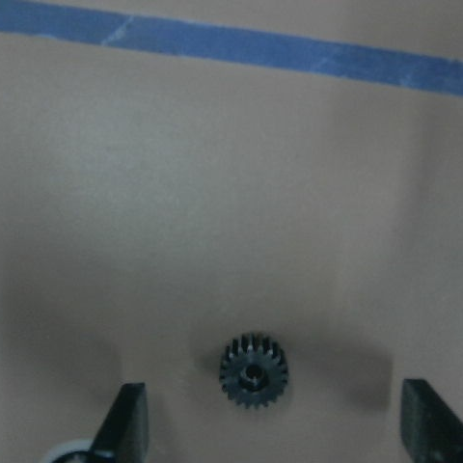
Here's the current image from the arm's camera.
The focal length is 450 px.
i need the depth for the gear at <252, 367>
14.4 cm

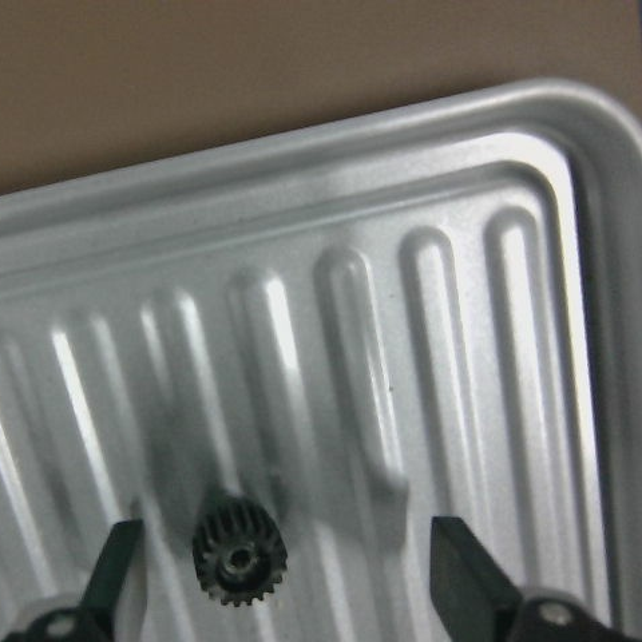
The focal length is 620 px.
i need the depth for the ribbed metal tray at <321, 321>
14.6 cm

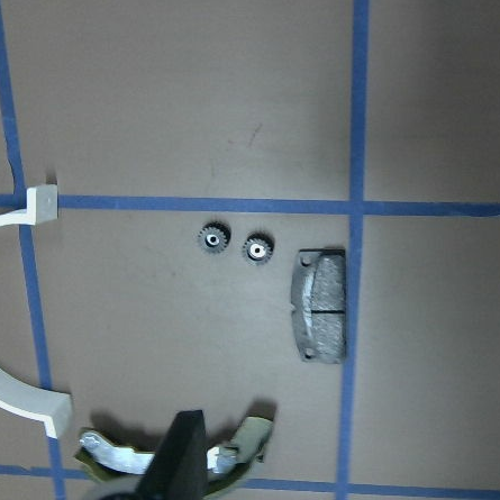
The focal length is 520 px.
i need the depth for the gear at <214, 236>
37.5 cm

